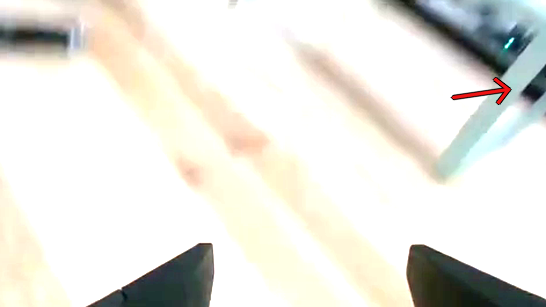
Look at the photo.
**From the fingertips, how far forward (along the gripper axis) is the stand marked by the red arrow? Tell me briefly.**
Estimated 16.0 cm.

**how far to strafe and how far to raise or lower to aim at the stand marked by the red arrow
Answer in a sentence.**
Jog 14.1 cm to the right and 3.5 cm up.

